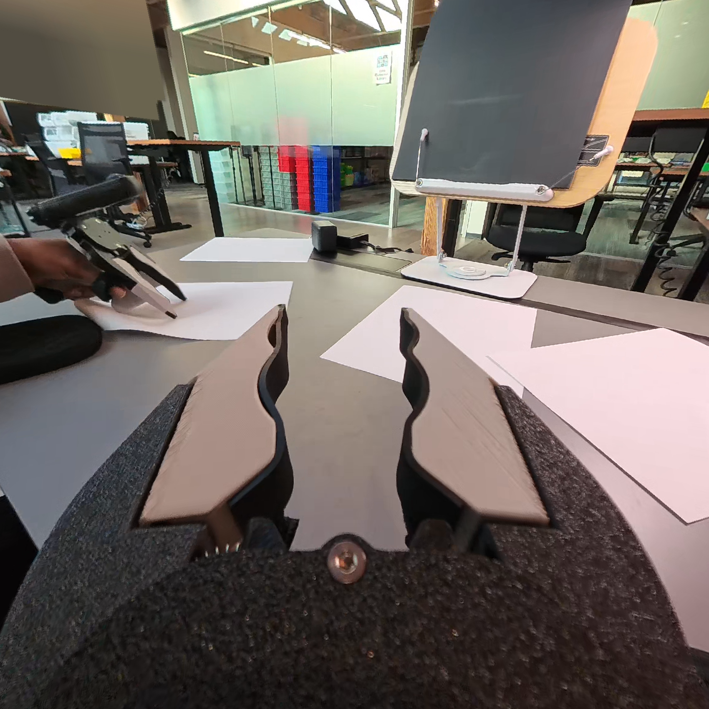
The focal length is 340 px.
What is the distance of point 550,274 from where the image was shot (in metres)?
2.790

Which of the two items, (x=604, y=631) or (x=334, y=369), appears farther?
(x=334, y=369)

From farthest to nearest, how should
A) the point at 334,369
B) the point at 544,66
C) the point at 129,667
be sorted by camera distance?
the point at 544,66
the point at 334,369
the point at 129,667

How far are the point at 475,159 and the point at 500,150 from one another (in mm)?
37

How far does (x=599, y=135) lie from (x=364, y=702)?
0.633m

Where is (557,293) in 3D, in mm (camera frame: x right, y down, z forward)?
(349, -108, 581)

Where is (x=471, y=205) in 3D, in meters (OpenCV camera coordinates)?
(1.297, -1.665, 3.694)

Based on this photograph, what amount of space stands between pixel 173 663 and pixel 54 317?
546mm

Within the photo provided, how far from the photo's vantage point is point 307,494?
0.793ft

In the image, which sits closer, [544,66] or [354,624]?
[354,624]

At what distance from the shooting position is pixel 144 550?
57 millimetres

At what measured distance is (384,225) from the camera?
14.601ft

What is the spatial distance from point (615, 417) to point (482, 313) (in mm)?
232

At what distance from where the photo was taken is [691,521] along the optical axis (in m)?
0.231

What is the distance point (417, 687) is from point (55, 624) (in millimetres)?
51

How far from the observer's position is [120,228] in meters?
3.222

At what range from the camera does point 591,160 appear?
461 mm

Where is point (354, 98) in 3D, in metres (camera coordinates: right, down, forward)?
(0.010, -3.087, 3.943)

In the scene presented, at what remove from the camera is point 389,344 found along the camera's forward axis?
1.395 feet

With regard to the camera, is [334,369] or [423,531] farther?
[334,369]

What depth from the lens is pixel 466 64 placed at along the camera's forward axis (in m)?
0.535

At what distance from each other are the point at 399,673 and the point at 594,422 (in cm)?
34.1

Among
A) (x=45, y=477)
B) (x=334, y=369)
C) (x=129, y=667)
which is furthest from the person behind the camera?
(x=334, y=369)
